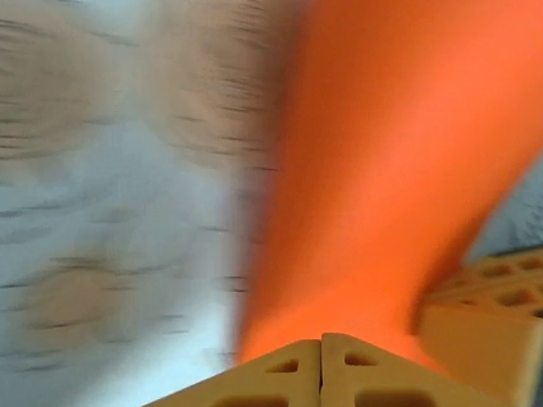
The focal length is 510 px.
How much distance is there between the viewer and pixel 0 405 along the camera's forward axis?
0.085m

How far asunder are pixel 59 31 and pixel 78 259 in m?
0.037

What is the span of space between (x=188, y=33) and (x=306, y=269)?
0.060m

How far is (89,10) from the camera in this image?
8.1 cm

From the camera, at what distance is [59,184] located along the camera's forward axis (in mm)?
84

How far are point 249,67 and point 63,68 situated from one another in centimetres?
3.6

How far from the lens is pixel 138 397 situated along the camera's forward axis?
0.334ft

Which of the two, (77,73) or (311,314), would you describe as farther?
(311,314)

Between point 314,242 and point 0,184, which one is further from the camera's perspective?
point 314,242

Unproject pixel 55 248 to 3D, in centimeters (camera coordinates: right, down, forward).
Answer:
(-3.5, 0.7, 8.6)

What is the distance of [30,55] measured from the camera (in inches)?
3.04

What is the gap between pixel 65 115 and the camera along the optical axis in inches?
3.23

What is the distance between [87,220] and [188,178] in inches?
0.79

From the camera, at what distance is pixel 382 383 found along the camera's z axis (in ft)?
0.238

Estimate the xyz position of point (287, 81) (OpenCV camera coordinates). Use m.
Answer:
(0.004, -0.027, 0.110)

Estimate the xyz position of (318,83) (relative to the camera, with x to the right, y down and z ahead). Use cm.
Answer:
(1.1, -2.7, 11.2)

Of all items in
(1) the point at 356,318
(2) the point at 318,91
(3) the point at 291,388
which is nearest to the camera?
(3) the point at 291,388

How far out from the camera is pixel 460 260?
0.171m

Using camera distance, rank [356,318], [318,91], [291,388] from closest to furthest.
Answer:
1. [291,388]
2. [318,91]
3. [356,318]

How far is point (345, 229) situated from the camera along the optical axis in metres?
0.125

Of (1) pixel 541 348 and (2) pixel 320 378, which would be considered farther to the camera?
(1) pixel 541 348

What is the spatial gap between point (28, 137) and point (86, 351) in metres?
0.039
